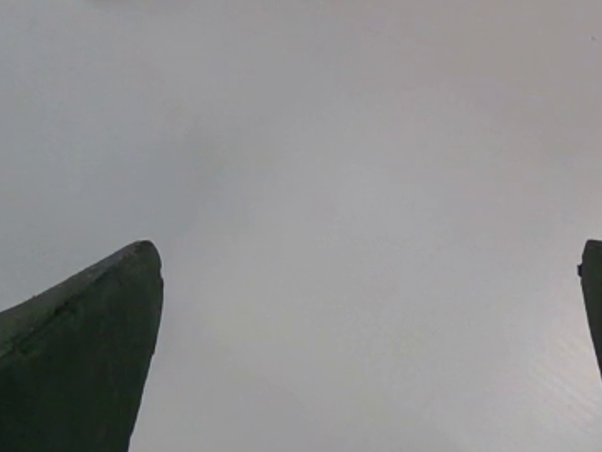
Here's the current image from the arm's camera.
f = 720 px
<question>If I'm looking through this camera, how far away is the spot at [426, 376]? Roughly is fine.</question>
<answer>around 32cm</answer>
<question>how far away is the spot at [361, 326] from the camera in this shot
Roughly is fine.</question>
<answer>around 32cm</answer>
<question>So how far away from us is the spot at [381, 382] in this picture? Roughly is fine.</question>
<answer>around 32cm</answer>
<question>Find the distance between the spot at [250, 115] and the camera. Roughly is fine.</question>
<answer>around 32cm</answer>
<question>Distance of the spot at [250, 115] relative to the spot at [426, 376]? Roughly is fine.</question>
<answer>around 14cm</answer>
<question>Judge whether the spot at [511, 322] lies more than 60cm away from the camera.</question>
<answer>no</answer>
